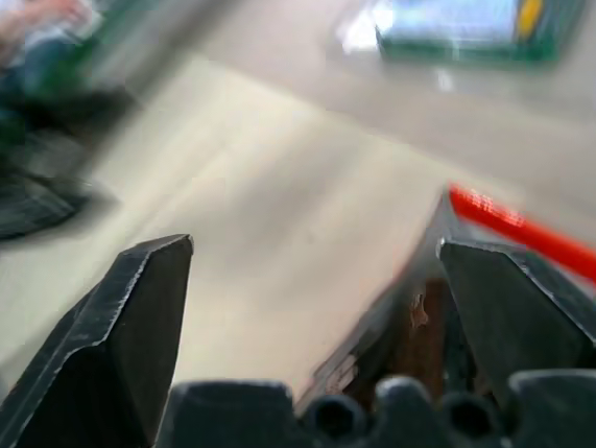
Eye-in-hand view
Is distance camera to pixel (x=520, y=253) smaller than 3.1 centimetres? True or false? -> False.
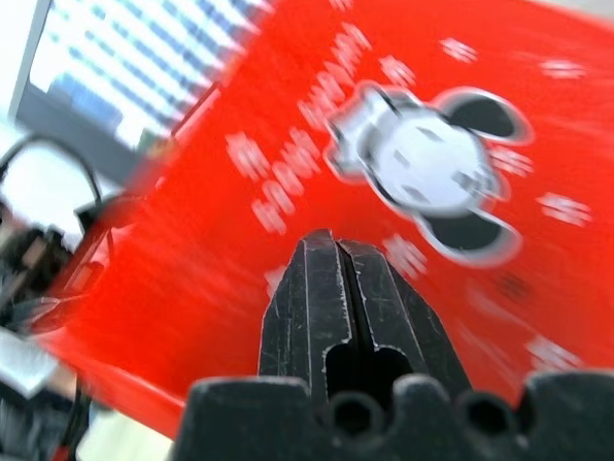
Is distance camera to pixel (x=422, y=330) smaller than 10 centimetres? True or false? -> True.
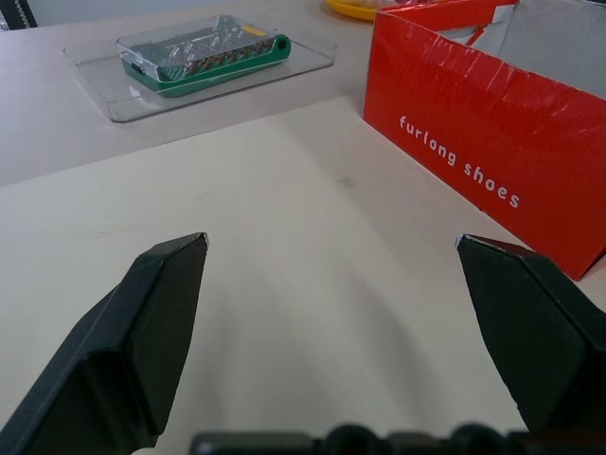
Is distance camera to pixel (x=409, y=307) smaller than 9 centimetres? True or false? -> False.
